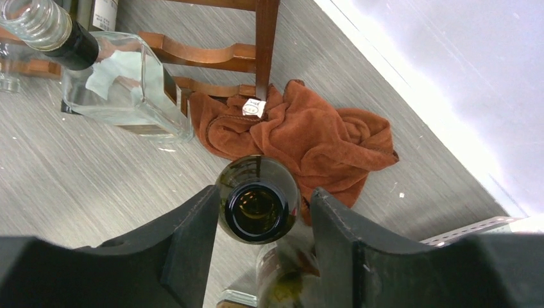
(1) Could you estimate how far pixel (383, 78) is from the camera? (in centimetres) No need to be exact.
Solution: 43 centimetres
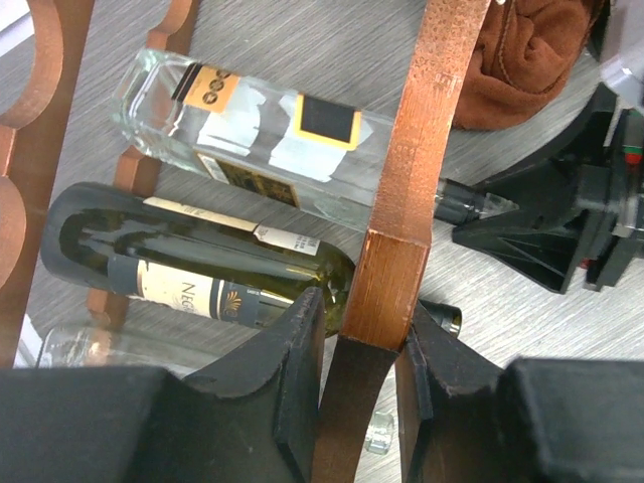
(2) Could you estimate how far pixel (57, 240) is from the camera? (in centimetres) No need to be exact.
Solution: 31 centimetres
